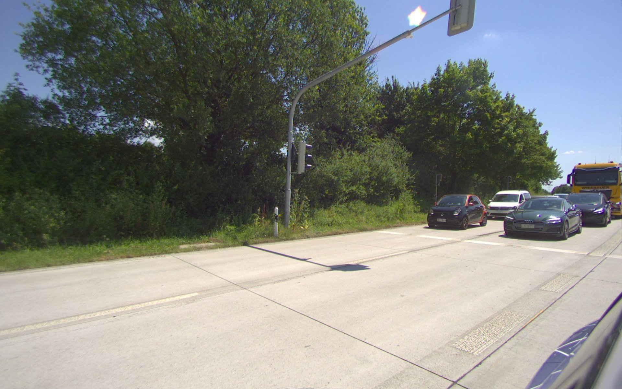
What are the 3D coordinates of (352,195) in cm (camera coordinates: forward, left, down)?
(1893, -270, 26)

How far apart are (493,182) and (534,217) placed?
3189 centimetres

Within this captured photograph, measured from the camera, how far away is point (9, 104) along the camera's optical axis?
10.6 meters

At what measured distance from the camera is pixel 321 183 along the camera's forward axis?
17352 mm

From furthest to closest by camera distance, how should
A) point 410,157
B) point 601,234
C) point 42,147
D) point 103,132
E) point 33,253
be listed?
point 410,157
point 103,132
point 601,234
point 42,147
point 33,253

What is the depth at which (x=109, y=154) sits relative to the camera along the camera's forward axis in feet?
40.0

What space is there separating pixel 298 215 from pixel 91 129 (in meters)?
9.55

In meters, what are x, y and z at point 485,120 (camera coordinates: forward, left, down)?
(24.46, -13.58, -5.16)

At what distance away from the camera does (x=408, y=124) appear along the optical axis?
32.7 metres

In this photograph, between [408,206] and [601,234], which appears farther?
[408,206]

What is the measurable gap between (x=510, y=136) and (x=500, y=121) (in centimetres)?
142

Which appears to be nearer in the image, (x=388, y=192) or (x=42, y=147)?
(x=42, y=147)

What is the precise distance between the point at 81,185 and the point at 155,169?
270 cm

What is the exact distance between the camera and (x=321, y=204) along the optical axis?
17.0 m

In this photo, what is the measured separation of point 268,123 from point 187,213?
543cm

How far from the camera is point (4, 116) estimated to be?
35.5 feet

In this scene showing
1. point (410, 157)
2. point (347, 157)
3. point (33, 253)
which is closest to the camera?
point (33, 253)

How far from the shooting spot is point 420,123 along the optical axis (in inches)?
1089

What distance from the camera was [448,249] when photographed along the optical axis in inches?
347

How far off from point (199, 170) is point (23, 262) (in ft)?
22.0

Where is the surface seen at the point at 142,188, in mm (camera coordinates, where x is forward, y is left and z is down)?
(12051, 6167, -69)

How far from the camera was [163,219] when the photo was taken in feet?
37.5

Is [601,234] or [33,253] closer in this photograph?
[33,253]
